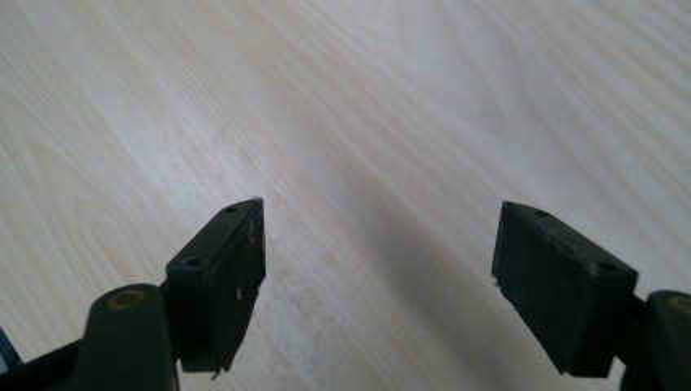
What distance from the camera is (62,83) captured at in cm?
17.8

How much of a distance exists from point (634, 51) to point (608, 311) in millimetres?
122

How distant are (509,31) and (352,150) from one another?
0.262 ft

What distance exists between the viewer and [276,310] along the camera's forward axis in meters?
0.154

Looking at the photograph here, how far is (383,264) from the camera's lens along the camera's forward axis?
0.147m

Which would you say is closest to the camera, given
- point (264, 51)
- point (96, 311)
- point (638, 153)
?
point (96, 311)

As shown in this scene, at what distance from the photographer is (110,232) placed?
0.169m

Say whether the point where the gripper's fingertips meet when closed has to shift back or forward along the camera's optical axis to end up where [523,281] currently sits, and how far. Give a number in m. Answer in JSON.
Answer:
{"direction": "back", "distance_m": 0.028}

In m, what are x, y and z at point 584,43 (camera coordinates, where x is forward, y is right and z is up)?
(0.139, 0.094, 0.060)

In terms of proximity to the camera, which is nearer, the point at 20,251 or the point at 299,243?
the point at 299,243

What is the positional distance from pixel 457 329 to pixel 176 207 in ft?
0.440

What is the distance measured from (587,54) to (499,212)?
0.071 meters

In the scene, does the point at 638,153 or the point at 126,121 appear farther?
the point at 126,121

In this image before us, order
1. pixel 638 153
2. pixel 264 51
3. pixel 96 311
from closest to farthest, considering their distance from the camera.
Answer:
pixel 96 311 < pixel 638 153 < pixel 264 51

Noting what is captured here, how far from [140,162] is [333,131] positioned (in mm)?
94

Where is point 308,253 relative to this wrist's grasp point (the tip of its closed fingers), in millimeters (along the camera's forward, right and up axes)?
(41, -24, -19)

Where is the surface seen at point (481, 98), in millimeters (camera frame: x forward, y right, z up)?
(144, 56, 39)

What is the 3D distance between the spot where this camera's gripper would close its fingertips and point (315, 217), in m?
0.046

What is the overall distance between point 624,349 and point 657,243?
93 millimetres

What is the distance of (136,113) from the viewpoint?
0.558 feet

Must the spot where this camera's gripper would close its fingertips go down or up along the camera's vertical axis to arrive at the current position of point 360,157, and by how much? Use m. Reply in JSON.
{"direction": "up", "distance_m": 0.023}

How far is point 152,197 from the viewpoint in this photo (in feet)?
0.545

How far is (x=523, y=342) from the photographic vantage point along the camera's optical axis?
137mm

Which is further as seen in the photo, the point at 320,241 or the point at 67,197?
the point at 67,197

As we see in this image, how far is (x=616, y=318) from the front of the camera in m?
0.065

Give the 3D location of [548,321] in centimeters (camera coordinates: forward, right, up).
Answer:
(7.6, 4.4, -2.7)

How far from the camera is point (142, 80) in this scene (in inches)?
6.72
